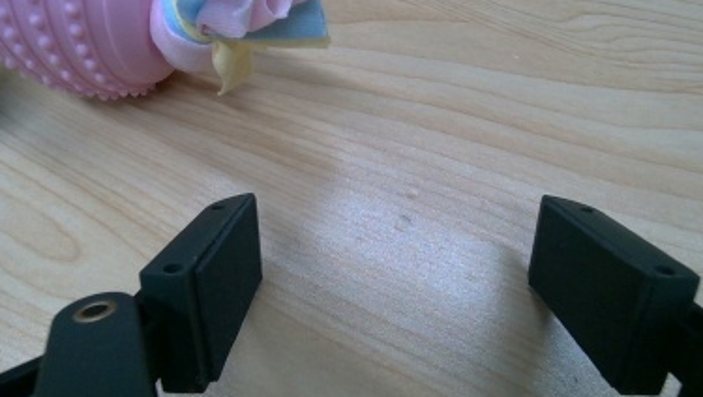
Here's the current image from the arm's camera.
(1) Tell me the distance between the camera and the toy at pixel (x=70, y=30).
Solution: Around 99 millimetres
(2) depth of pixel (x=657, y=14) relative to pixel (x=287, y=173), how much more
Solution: Around 31 millimetres
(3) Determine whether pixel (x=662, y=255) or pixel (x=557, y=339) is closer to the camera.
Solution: Pixel (x=662, y=255)
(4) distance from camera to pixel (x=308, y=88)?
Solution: Around 136 millimetres
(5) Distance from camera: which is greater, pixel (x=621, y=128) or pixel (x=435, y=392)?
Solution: Pixel (x=621, y=128)
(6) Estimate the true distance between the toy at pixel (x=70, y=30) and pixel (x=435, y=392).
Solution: Around 120 millimetres
